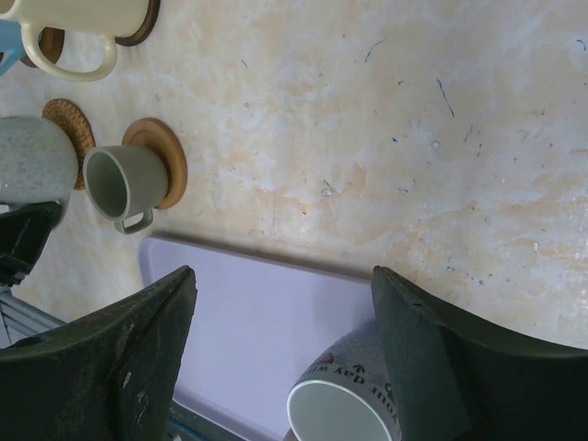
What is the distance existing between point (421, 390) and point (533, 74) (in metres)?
0.18

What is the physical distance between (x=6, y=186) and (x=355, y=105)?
34.1 cm

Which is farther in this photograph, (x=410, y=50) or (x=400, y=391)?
(x=410, y=50)

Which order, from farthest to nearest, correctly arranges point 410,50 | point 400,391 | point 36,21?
point 36,21
point 410,50
point 400,391

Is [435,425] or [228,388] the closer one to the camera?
[435,425]

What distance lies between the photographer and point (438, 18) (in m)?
0.20

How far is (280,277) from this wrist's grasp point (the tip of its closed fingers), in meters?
0.17

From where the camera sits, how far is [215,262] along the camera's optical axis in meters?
0.35

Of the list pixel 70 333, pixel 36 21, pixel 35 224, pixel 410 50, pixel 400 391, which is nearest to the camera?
pixel 70 333

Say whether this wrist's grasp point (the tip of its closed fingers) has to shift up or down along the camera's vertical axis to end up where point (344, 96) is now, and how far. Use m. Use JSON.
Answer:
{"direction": "up", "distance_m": 0.107}

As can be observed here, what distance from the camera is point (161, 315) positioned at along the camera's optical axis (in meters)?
0.11

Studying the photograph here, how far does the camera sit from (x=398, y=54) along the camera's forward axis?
221 mm

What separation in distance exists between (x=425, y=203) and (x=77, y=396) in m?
0.22

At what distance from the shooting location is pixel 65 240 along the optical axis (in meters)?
0.50

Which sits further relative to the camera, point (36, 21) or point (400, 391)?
point (36, 21)

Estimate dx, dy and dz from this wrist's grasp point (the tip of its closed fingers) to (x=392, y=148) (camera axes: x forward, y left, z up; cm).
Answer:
(8.9, -6.9, 7.0)

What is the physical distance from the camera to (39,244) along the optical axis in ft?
1.26

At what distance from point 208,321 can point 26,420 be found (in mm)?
341

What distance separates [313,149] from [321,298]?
121 mm

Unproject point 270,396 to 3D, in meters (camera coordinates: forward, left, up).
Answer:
(0.368, 0.024, -0.178)

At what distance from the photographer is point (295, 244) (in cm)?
30.1

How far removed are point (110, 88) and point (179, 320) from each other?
33.1cm

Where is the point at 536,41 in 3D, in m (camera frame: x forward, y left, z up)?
(0.186, -0.126, 0.095)

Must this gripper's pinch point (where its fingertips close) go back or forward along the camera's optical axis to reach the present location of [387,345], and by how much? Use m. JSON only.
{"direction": "back", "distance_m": 0.023}

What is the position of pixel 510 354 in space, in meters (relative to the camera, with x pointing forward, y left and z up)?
(0.060, -0.037, -0.022)

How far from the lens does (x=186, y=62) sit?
306 millimetres

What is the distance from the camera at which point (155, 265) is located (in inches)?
15.93
